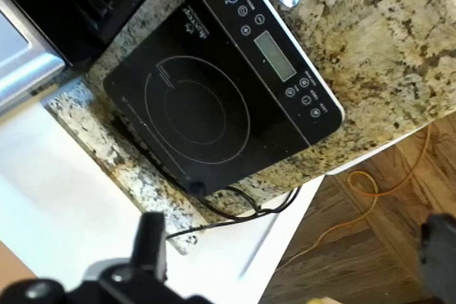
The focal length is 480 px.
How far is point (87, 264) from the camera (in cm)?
87.5
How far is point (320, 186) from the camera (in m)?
2.04
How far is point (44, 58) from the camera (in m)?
0.79
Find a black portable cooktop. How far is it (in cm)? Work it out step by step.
Position in the image: (217, 89)
Edges: (167, 18), (269, 165)
Apparent size = sqrt((269 - 167)**2 + (165 - 18)**2) = 179 px
Real size ~ 28.8 cm
Distance from the camera = focal length * real size / apparent size = 480 * 28.8 / 179 = 77.2 cm
